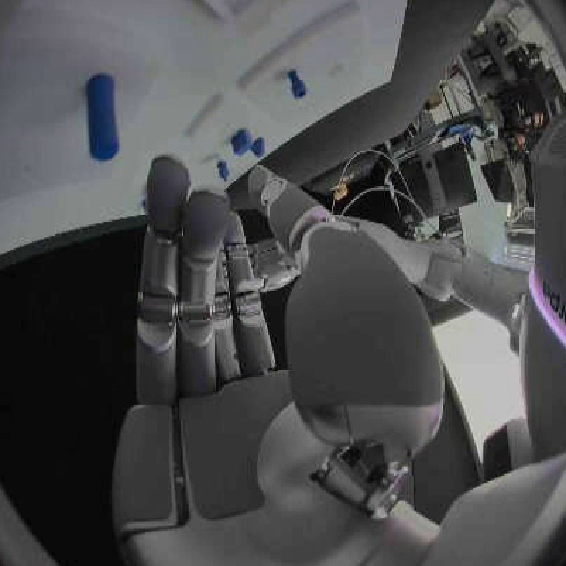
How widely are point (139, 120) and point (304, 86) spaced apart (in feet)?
0.459

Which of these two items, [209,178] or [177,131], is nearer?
[177,131]

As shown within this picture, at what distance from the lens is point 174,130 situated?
0.133m

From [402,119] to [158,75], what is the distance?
1.758 feet

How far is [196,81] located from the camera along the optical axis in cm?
9.8

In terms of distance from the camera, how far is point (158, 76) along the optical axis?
0.253ft

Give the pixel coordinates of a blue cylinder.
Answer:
[102, 116]

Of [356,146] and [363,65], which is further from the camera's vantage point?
[356,146]

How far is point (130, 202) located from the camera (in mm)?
193

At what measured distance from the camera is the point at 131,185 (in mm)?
166

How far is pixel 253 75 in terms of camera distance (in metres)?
0.118

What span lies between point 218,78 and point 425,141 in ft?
4.063

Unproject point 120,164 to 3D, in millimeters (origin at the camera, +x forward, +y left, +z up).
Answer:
(125, 154, 87)

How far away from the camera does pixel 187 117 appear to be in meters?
0.128

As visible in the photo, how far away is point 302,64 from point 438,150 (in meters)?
1.204

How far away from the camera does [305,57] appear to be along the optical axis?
0.114 meters

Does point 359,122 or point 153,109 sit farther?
point 359,122

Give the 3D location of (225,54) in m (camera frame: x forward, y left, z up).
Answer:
(0.088, 0.039, 0.125)
